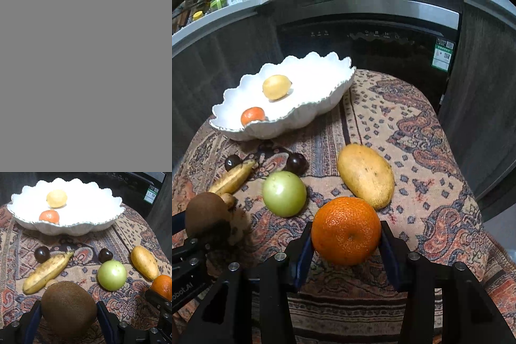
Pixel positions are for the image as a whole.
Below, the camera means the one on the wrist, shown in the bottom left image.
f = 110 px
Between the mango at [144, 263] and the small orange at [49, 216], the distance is 21 cm.
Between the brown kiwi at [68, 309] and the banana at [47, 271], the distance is 9 cm.
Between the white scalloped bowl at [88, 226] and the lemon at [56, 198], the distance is 16 cm.
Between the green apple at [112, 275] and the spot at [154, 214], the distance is 47 cm.
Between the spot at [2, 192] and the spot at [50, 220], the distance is 40 cm.
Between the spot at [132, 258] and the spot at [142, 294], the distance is 7 cm.
